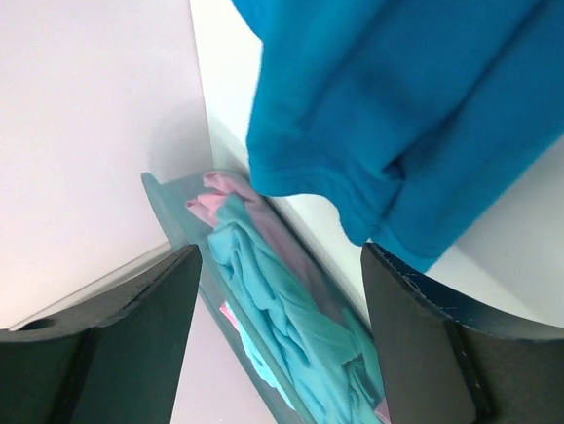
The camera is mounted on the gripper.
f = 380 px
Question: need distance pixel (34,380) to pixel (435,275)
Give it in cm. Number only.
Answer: 16.3

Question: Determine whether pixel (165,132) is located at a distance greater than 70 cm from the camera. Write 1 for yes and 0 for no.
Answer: 0

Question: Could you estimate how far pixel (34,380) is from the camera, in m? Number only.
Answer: 0.053

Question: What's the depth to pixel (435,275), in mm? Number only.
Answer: 177

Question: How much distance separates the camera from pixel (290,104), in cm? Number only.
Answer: 14.7

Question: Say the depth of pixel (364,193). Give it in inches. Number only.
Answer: 6.7

